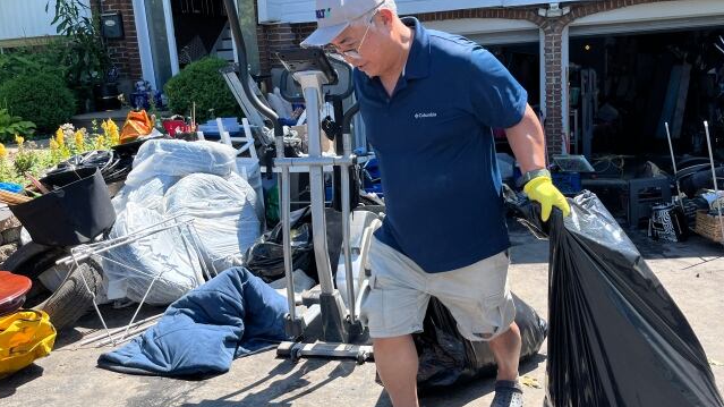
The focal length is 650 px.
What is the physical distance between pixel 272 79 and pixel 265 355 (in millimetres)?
6168

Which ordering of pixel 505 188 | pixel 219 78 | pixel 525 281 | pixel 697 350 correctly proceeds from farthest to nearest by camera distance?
pixel 219 78, pixel 525 281, pixel 505 188, pixel 697 350

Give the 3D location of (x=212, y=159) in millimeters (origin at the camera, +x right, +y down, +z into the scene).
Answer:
(-1273, -378, 5616)

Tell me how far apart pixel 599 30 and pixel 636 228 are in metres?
3.49

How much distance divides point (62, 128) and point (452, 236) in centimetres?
589

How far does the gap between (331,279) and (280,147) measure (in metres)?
0.81

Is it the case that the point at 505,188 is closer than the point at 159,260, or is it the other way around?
the point at 505,188

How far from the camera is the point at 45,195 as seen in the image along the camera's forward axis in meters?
4.32

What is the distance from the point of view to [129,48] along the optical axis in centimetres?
1001

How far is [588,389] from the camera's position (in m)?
2.44

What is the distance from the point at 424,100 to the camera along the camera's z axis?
243 centimetres

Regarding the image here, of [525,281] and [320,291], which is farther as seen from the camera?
[525,281]

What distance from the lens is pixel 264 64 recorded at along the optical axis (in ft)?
31.3

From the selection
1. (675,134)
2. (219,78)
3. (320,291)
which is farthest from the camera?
(675,134)

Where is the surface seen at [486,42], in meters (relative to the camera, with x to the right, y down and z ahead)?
(1.78, -2.29, 9.21)

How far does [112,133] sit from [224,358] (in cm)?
376

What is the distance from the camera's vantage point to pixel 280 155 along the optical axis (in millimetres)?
3777

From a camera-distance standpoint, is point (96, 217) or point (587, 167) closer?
point (96, 217)

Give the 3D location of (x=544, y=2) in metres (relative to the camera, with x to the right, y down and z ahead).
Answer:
(2.33, -2.56, 8.20)

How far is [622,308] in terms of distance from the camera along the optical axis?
7.54 feet

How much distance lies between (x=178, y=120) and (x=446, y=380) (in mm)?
4972

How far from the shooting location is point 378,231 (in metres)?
2.81

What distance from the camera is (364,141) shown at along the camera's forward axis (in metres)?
9.49
